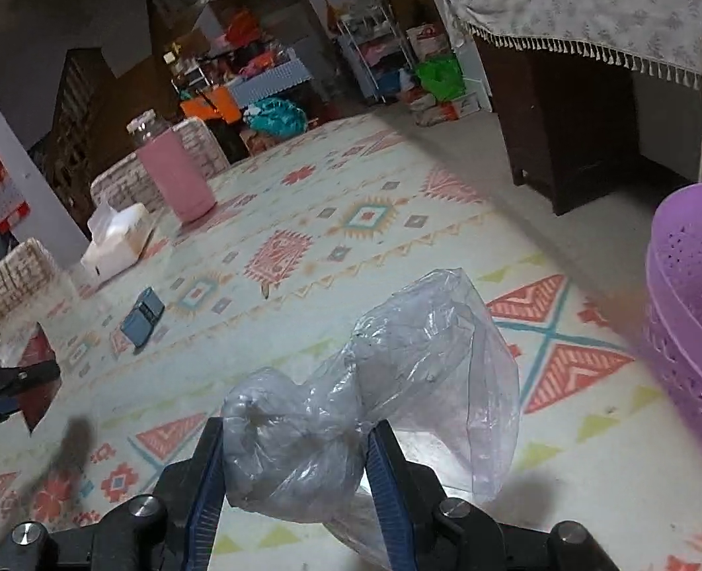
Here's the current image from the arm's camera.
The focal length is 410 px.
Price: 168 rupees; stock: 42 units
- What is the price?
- 168 rupees
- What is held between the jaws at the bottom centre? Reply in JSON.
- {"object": "clear plastic bag"}
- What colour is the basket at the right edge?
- Light purple
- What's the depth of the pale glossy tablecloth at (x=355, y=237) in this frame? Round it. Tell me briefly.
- 14 inches, roughly.
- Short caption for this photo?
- Gripper at work over a patterned tablecloth
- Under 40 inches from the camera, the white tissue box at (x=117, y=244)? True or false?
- true
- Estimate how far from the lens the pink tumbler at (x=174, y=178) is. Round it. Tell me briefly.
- 22 inches from the camera.
